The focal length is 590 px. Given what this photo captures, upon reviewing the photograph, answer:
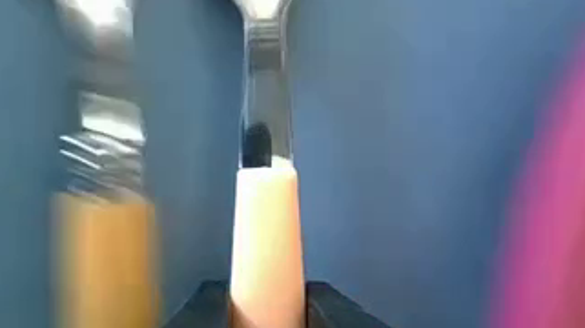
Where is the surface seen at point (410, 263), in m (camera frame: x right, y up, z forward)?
(0.024, -0.021, 0.125)

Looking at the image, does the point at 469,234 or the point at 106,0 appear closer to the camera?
the point at 106,0

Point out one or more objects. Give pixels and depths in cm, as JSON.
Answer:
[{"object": "spoon", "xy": [101, 150], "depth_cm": 9.9}, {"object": "fork", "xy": [265, 93], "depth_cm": 10.6}]

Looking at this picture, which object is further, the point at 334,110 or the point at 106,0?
the point at 334,110

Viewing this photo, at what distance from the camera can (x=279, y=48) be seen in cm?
10.6

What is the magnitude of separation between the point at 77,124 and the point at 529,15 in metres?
0.099

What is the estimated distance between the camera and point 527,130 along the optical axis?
136 mm

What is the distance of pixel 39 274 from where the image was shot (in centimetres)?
9.7

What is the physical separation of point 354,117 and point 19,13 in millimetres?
66

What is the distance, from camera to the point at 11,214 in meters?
0.097

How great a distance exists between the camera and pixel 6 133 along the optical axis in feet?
0.318

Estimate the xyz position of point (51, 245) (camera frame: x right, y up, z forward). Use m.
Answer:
(-0.042, -0.014, 0.098)

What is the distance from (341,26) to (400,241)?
45 millimetres

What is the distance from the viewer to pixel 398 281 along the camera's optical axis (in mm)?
125

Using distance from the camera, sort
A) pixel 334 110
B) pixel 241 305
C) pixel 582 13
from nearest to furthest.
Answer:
pixel 241 305 → pixel 334 110 → pixel 582 13

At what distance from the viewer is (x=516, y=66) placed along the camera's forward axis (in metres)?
0.136

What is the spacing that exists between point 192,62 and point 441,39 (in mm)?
54

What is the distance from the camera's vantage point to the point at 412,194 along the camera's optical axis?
0.126 metres
